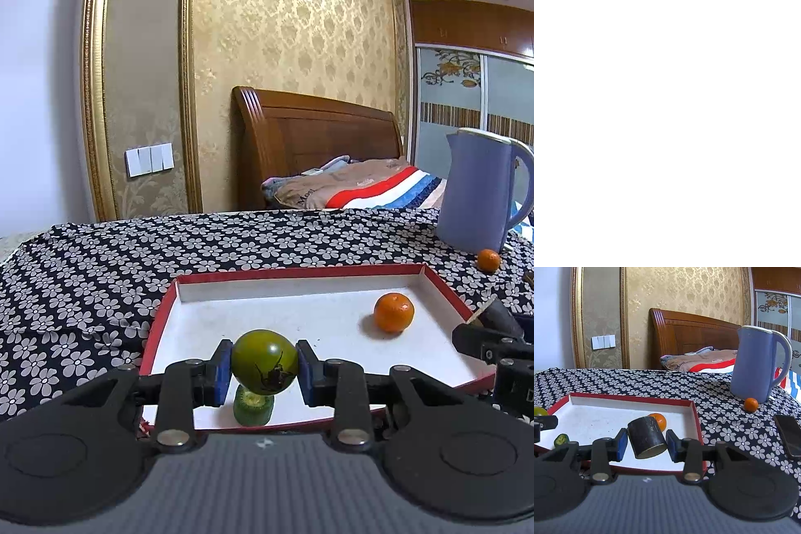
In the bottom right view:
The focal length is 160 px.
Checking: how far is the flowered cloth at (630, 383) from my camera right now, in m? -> The flowered cloth at (630, 383) sits about 0.542 m away.
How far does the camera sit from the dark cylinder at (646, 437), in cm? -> 12.4 cm.
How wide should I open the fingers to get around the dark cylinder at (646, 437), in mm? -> roughly 28 mm
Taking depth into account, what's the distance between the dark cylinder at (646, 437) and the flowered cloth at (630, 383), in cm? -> That's roughly 42.7 cm.
